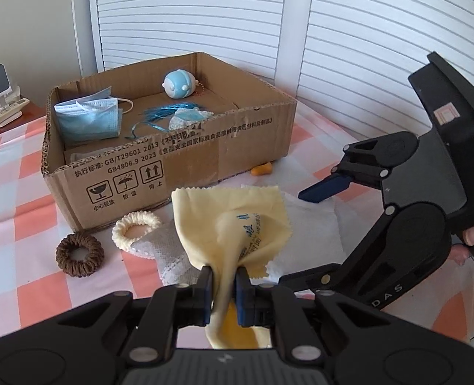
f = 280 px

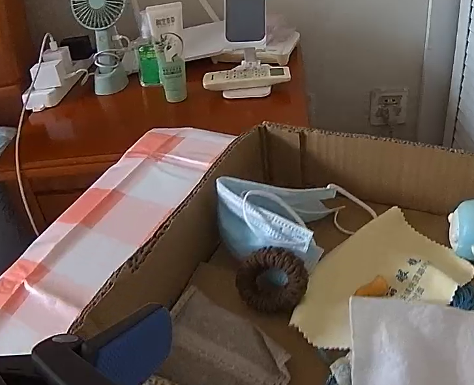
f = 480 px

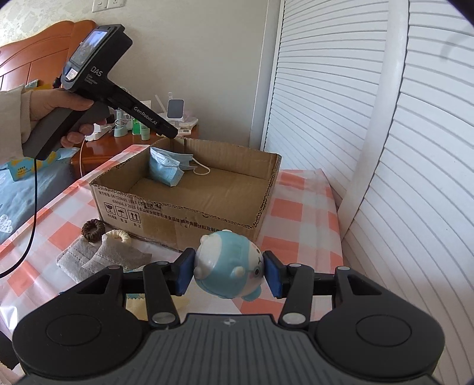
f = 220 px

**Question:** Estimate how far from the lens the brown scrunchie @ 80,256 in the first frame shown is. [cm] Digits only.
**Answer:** 21.2

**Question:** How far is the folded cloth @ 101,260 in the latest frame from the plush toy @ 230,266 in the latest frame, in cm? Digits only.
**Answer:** 21.0

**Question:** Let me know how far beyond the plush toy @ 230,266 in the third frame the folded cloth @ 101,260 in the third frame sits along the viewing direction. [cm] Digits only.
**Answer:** 12.6

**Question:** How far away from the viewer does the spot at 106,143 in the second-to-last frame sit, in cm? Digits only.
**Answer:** 68.1

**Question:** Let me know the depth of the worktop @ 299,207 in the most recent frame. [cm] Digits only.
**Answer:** 40.9

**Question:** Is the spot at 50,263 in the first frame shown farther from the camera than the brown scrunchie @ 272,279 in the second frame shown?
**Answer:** no

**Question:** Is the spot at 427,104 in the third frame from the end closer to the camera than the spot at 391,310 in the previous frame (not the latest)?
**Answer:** yes

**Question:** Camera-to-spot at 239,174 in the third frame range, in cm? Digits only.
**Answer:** 47.6

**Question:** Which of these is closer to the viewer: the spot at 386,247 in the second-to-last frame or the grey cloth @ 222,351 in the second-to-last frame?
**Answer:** grey cloth @ 222,351 in the second-to-last frame

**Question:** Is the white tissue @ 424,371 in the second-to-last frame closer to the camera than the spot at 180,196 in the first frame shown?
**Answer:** no

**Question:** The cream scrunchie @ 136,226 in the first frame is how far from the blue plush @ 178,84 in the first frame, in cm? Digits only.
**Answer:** 24.0

